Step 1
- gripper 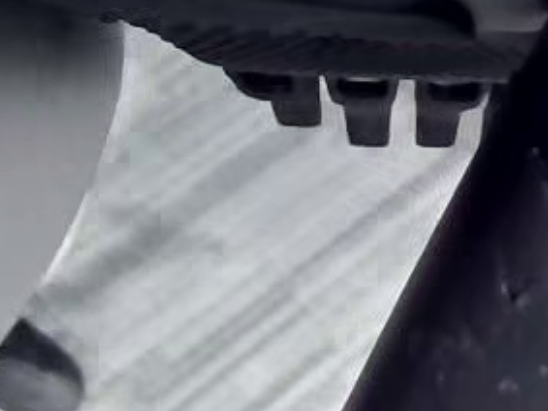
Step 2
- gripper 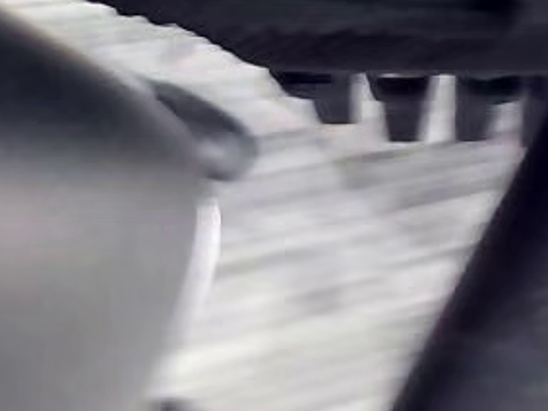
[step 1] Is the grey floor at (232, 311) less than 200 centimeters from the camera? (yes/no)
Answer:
Yes
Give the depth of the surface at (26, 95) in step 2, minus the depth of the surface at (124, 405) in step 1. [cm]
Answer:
-55.1
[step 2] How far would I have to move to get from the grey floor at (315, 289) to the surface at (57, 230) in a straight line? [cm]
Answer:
54.3
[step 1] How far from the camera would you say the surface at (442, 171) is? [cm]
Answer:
66.8
